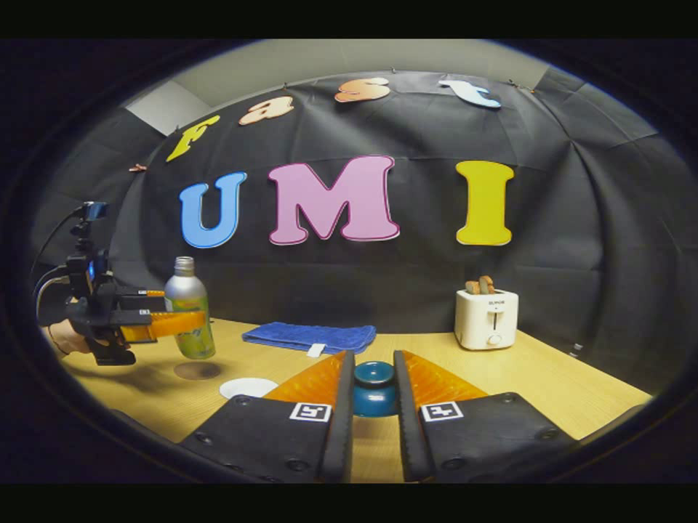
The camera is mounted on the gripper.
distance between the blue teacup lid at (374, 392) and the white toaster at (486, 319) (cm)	37
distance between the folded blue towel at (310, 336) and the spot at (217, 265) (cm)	45
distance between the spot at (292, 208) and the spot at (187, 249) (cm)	53
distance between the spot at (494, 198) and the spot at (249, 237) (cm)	72
